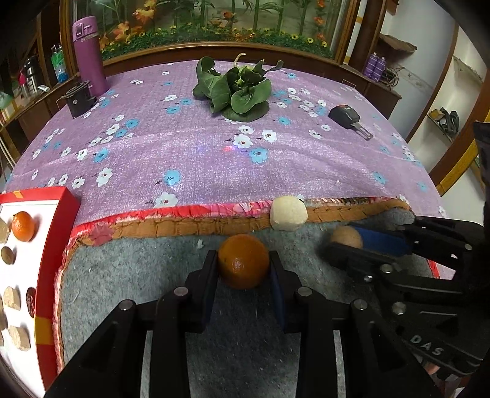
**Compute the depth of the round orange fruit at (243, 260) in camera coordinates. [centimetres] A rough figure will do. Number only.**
10

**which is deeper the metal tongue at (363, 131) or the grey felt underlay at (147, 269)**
metal tongue

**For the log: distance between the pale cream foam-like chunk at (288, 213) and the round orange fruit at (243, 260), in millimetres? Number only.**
52

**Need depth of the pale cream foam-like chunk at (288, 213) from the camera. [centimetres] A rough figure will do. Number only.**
13

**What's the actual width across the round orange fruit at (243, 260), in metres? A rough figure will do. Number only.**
0.03

